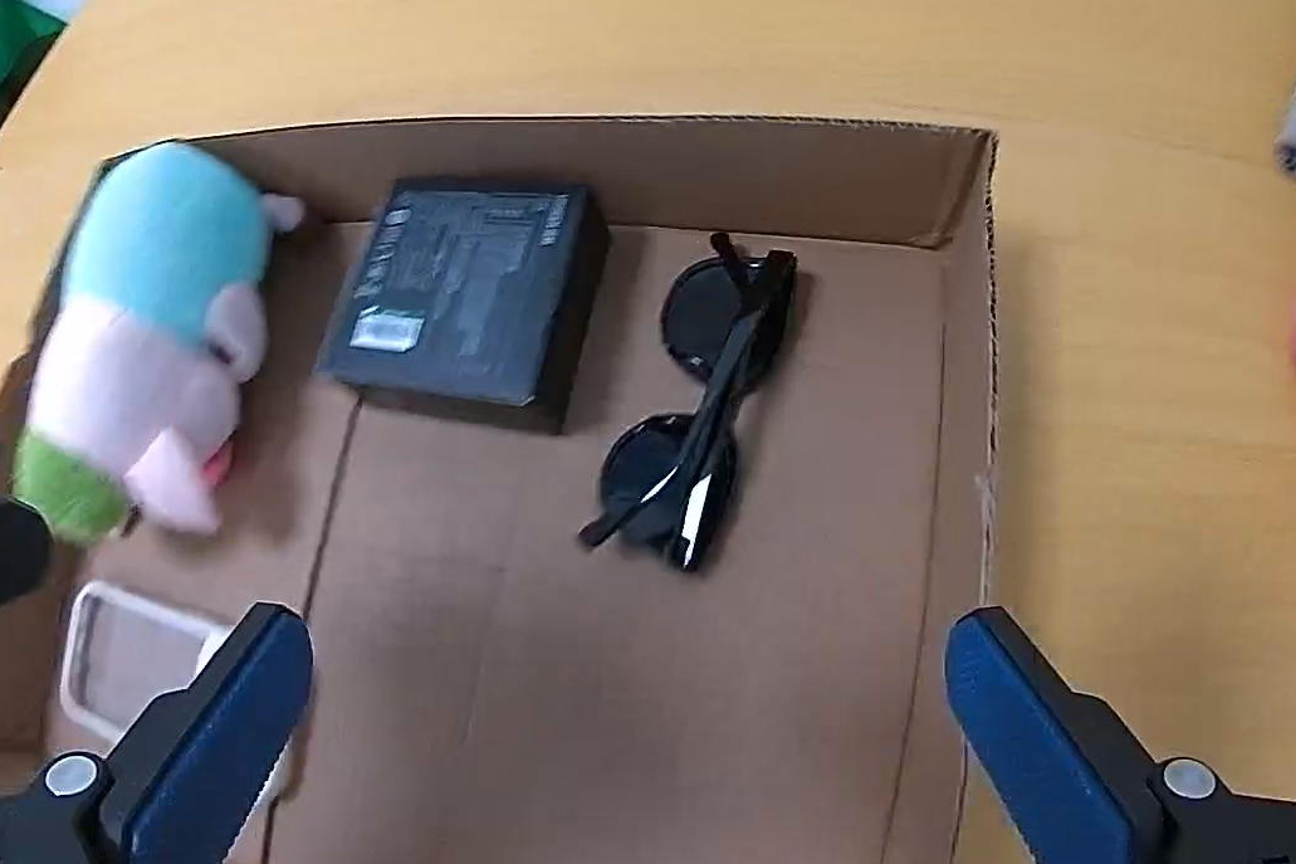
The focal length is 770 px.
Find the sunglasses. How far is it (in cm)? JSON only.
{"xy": [703, 387], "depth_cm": 32.3}
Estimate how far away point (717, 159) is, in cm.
29.8
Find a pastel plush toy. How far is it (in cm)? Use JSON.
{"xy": [150, 325], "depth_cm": 29.2}
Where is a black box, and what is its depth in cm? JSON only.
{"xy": [470, 306], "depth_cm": 31.0}
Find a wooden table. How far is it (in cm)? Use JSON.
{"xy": [1143, 23], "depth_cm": 35.7}
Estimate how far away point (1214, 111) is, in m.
0.33
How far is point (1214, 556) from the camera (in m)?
0.25
